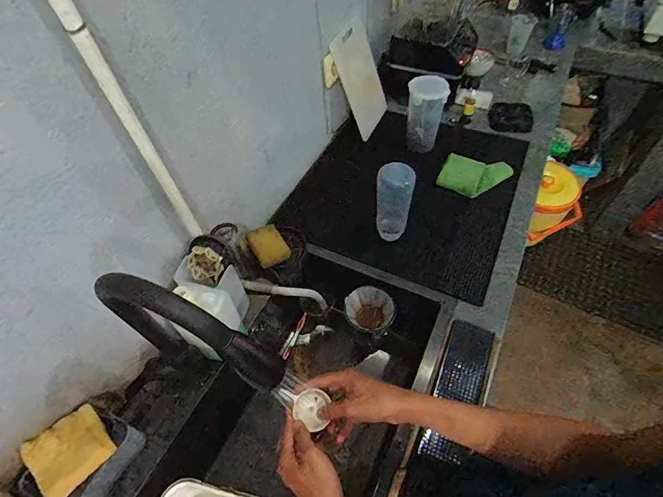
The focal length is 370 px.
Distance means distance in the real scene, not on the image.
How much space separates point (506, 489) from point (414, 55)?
1191 mm

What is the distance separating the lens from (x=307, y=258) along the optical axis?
0.902 metres

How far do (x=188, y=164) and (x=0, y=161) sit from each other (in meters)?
0.299

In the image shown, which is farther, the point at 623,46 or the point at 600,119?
the point at 600,119

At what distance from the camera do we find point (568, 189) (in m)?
1.902

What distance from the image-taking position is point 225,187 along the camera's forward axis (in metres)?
0.796

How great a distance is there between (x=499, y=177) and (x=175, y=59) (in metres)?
0.892

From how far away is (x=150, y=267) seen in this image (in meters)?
0.660

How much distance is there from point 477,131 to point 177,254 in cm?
100.6

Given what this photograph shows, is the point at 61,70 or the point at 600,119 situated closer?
the point at 61,70

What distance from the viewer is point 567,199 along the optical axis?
1904 millimetres

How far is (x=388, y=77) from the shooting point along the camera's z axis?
124.2 centimetres

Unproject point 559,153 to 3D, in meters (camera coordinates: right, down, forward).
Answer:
(1.304, -0.544, 2.090)

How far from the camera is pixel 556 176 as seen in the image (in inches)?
71.89

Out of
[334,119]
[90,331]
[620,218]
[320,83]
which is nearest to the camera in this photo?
[90,331]

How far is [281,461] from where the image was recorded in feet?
1.641

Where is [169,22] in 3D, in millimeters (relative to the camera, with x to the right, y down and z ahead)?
(-231, -323, 522)

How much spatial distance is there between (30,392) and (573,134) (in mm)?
2469

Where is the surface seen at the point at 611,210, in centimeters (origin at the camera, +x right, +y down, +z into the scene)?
(164.9, -22.5, 215.1)

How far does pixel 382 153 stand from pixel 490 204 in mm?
385

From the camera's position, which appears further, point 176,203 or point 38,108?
point 176,203

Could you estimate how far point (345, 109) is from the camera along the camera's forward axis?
1.117 meters

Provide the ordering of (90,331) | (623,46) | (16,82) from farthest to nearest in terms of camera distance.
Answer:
(623,46) → (90,331) → (16,82)
